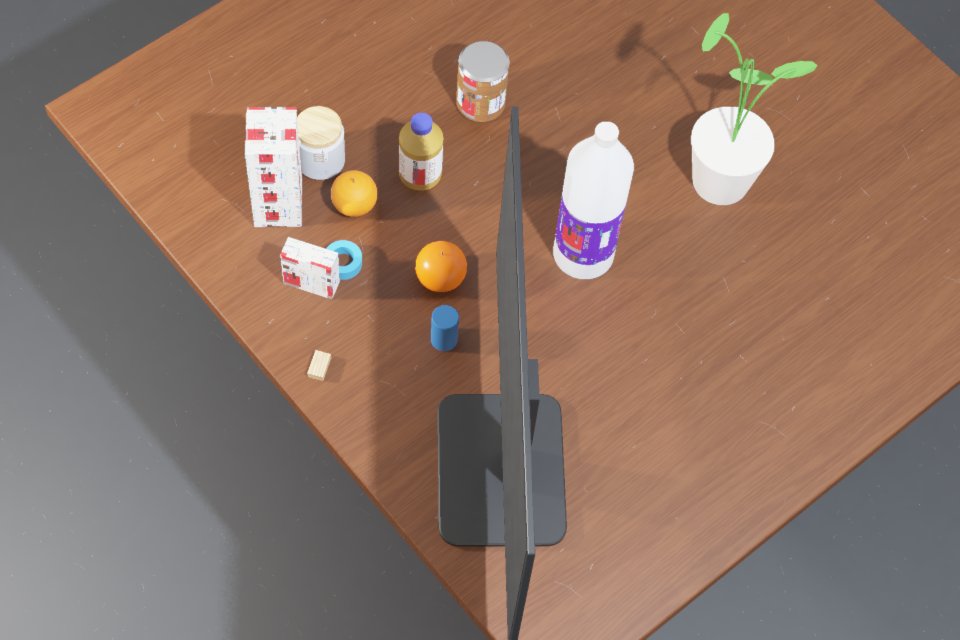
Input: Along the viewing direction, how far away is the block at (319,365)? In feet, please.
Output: I'd say 8.0 feet.
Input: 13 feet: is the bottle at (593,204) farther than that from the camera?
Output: No
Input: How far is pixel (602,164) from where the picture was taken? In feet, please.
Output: Pixel (602,164) sits about 7.6 feet away.
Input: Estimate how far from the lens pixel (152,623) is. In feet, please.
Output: Somewhere near 9.6 feet.
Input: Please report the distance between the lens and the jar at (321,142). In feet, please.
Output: Estimated at 8.3 feet.
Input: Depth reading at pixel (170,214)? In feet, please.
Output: I'd say 8.4 feet.
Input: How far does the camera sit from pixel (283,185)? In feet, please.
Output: Around 8.1 feet.
